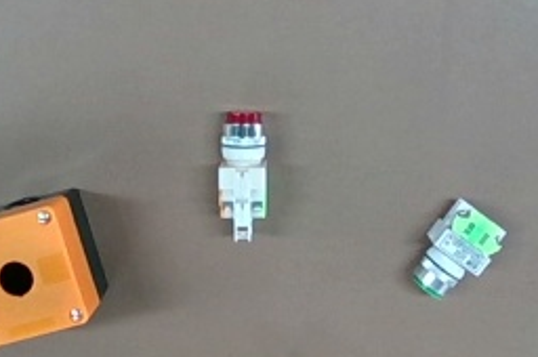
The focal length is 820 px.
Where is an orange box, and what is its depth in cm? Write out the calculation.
Pixel: (28, 269)
Edge pixels: (7, 206), (47, 332)
Size in the image = sqrt((47 - 7)**2 + (332 - 206)**2) = 132 px
Real size ~ 8.2 cm
Depth = focal length * real size / size in the image = 820 * 8.2 / 132 = 50.9 cm
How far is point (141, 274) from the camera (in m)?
0.56
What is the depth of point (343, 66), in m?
0.54
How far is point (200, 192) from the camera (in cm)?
55.5
